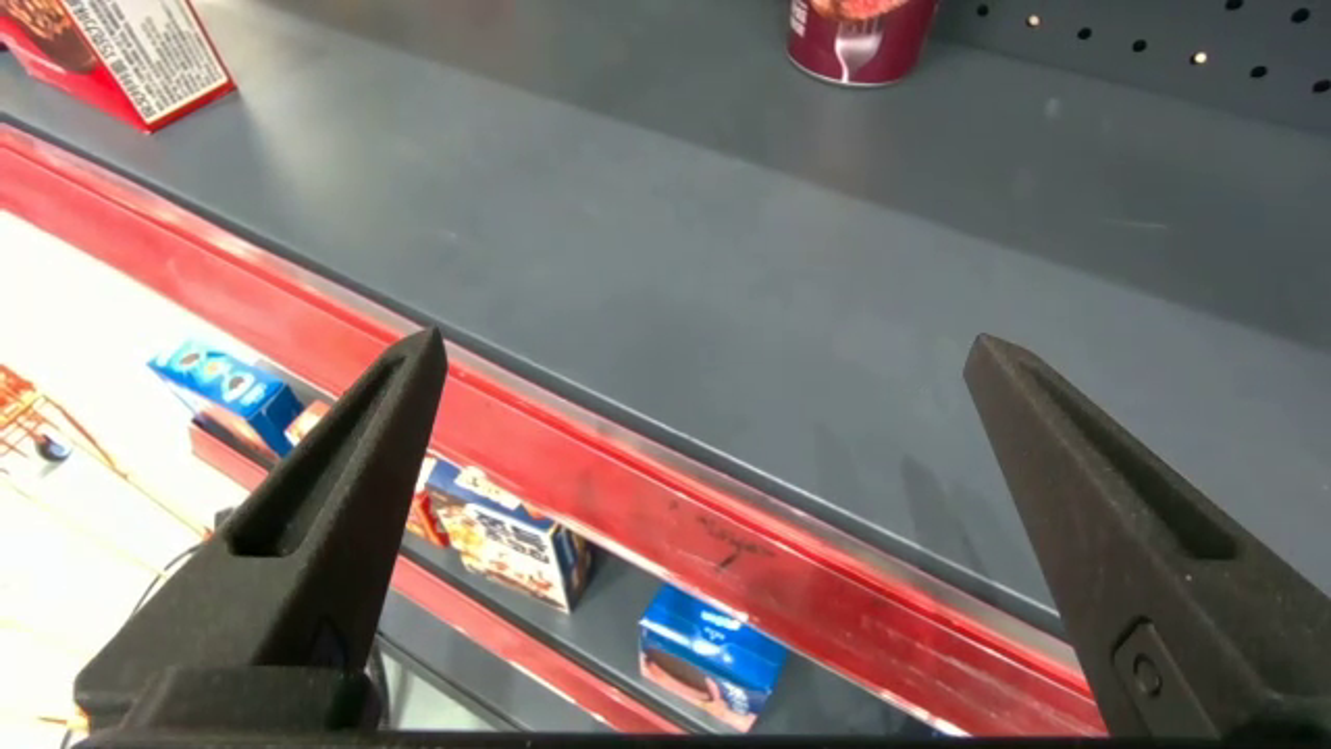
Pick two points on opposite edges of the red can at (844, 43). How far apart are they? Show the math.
True size ≈ 6.1 cm
Edges: (789, 43), (922, 43)
Size in the image = 922 - 789 = 133 px
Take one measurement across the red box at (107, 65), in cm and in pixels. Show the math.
True size ≈ 9.7 cm
Edges: (23, 65), (223, 65)
Size in the image = 223 - 23 = 200 px
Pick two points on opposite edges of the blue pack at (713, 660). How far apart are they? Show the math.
True size ≈ 9.0 cm
Edges: (643, 620), (770, 692)
Size in the image = sqrt((770 - 643)^2 + (692 - 620)^2) = 146 px
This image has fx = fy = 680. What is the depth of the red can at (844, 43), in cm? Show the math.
Distance from the camera = focal length * true size / size in the image = 680 * 6.1 / 133 = 31.2 cm
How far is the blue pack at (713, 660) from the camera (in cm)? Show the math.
Distance from the camera = focal length * true size / size in the image = 680 * 9.0 / 146 = 41.9 cm
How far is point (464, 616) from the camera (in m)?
0.597
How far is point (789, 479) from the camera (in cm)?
18.8
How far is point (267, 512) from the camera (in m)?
0.080
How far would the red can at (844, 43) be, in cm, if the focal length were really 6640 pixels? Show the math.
Distance from the camera = focal length * true size / size in the image = 6640 * 6.1 / 133 = 304.5 cm
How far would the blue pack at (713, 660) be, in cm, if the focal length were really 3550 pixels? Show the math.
Distance from the camera = focal length * true size / size in the image = 3550 * 9.0 / 146 = 218.8 cm
